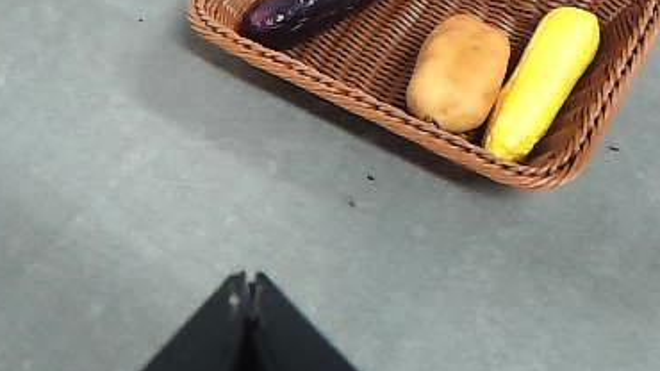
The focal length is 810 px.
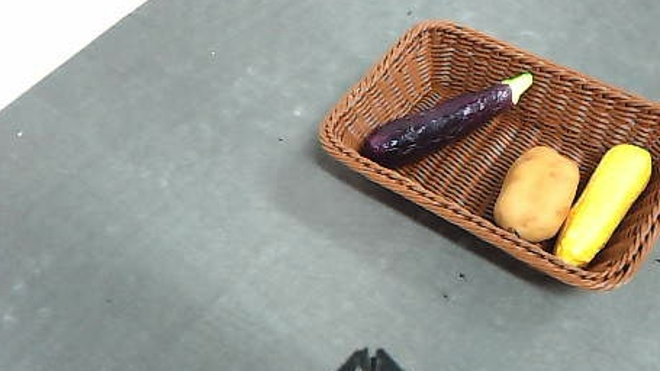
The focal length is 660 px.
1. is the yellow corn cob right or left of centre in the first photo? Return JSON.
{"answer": "right"}
